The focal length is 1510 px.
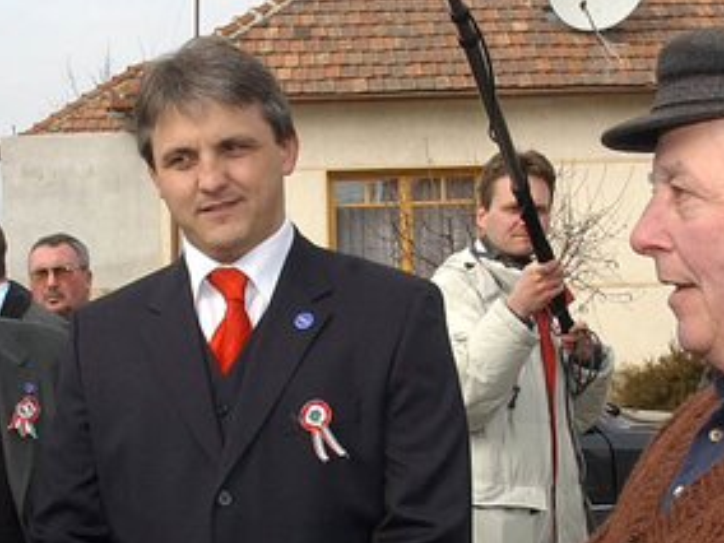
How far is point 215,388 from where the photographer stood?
296cm

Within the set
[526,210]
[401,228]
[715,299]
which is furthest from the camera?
[401,228]

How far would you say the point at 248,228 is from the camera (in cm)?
306

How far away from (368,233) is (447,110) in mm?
1688

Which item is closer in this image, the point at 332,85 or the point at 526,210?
the point at 526,210

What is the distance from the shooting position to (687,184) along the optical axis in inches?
80.8

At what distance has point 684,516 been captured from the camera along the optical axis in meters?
1.96

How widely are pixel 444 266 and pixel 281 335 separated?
80.0 inches

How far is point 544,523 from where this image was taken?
15.1 ft

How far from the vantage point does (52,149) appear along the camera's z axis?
1880cm

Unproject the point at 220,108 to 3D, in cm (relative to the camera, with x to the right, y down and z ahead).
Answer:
(-29, -33, 307)

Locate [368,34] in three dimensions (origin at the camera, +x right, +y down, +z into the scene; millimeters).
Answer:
(54, -2795, 18284)

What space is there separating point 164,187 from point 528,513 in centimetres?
191

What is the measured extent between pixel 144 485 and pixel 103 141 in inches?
640

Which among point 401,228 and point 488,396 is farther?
point 401,228

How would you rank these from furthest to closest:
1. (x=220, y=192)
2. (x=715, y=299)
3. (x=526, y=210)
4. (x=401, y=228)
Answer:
(x=401, y=228)
(x=526, y=210)
(x=220, y=192)
(x=715, y=299)

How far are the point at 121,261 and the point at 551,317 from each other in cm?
1445

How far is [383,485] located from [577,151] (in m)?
15.4

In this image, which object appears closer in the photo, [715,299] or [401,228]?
[715,299]

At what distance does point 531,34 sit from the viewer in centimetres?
1822

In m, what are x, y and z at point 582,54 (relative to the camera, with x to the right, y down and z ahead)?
(2.51, -2.47, 17.98)

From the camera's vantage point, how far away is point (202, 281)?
309 centimetres

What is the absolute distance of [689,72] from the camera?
6.81 feet
